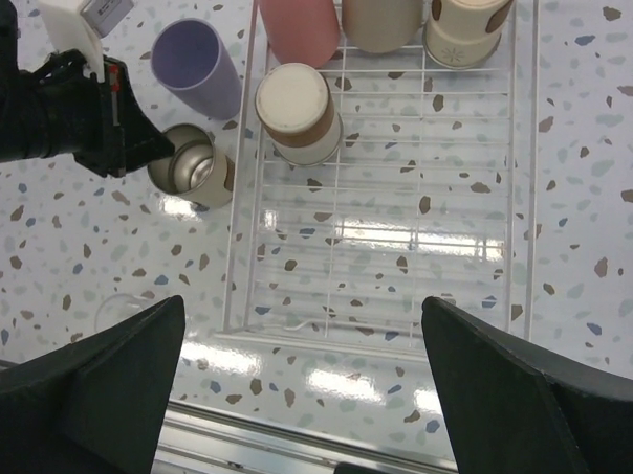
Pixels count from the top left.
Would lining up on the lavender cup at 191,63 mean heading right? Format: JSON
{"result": false}
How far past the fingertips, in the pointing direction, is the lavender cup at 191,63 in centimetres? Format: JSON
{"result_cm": 38.1}
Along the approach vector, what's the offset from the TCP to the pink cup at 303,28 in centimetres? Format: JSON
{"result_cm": 33.3}
